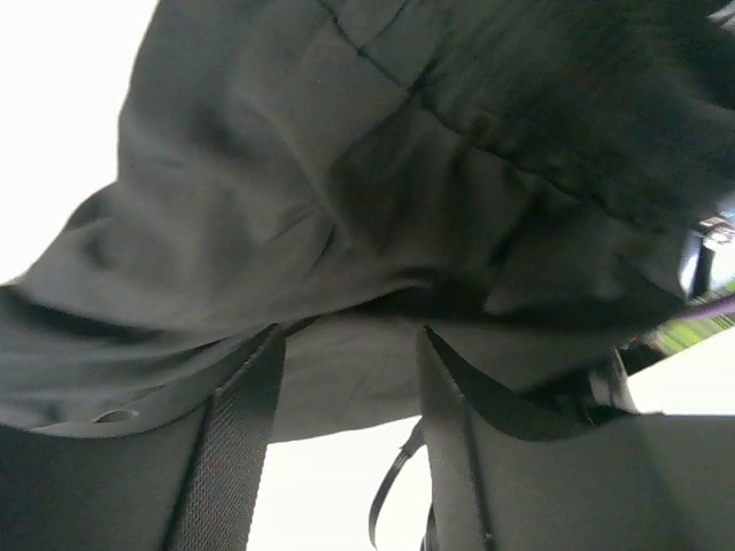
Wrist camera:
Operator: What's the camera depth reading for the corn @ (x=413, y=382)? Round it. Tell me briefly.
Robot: I can't tell, because I don't see any corn.
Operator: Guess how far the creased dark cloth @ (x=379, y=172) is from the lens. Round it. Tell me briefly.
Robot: 16cm or so.
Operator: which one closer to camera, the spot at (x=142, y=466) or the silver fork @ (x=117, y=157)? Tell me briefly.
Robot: I can't answer that: there isn't a silver fork in the photo.
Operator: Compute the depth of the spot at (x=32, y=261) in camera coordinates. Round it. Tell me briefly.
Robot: About 23cm from the camera.
